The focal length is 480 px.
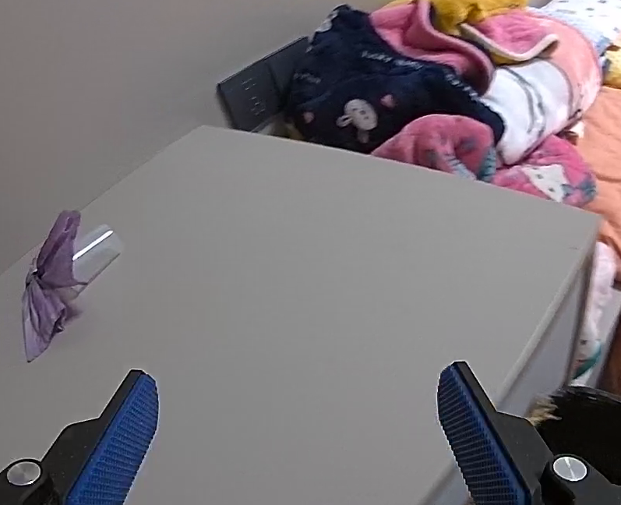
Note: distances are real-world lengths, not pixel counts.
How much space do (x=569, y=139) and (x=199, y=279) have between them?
74.9 cm

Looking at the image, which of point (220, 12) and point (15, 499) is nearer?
point (15, 499)

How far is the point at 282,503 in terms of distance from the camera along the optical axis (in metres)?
0.205

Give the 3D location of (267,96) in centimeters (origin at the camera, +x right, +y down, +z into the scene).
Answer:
(-6.0, -22.1, 65.2)

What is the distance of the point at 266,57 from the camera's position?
63.9 centimetres

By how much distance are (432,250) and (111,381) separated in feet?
0.758

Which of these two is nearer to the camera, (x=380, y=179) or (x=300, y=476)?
(x=300, y=476)

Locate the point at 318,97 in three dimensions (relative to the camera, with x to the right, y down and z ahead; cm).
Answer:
(1.1, -20.1, 59.8)

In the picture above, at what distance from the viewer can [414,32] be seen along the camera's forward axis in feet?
1.791

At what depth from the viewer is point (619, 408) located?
26.4 centimetres

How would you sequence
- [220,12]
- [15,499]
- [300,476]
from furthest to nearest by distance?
1. [220,12]
2. [300,476]
3. [15,499]

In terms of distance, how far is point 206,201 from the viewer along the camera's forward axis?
1.442 ft

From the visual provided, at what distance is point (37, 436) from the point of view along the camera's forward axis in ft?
0.899

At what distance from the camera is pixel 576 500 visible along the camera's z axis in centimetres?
6.5

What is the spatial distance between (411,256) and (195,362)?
0.154 m

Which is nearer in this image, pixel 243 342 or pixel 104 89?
pixel 243 342

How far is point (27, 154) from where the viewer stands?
1.508ft

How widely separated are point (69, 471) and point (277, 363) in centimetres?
19.9

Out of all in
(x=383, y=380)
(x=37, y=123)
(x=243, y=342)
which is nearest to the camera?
(x=383, y=380)

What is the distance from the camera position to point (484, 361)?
23.2 centimetres

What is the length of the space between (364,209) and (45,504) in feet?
1.025

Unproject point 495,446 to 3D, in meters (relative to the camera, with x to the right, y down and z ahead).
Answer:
(0.036, 0.038, 0.083)

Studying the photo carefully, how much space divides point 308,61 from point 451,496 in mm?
560
